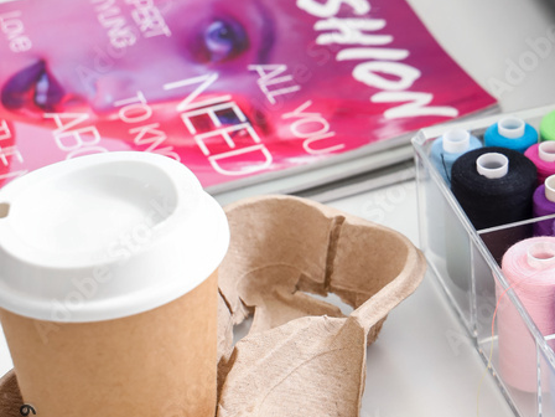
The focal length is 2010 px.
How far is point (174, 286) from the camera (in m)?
0.734
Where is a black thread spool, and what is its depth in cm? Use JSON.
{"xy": [496, 192], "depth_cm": 86.4}
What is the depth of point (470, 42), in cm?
108.6
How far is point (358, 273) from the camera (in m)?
0.881
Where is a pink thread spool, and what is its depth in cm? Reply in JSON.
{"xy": [537, 299], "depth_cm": 82.1}
